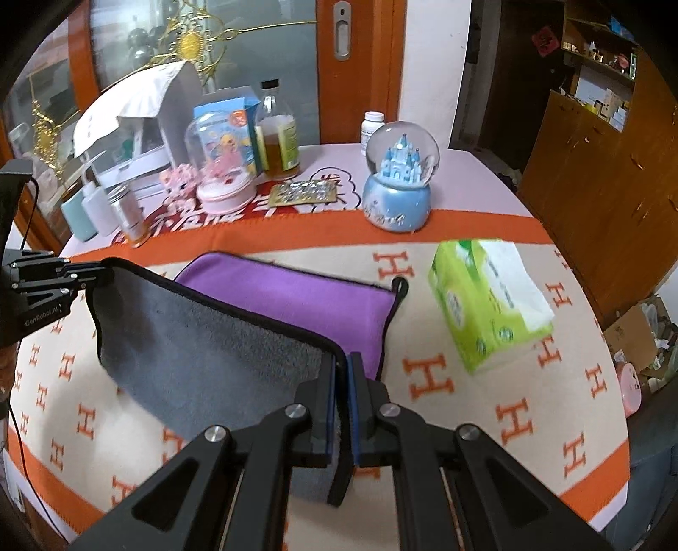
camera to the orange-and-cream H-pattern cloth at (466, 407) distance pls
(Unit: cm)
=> Around 21.8cm.
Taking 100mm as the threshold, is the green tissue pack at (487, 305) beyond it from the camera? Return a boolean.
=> True
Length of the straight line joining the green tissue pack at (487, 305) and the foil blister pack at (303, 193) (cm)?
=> About 33.5cm, straight-line.
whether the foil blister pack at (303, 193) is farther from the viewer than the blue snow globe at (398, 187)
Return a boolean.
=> True
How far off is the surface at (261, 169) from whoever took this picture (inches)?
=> Its depth is about 18.2in.
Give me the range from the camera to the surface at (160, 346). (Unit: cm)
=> It's roughly 19.4cm from the lens.
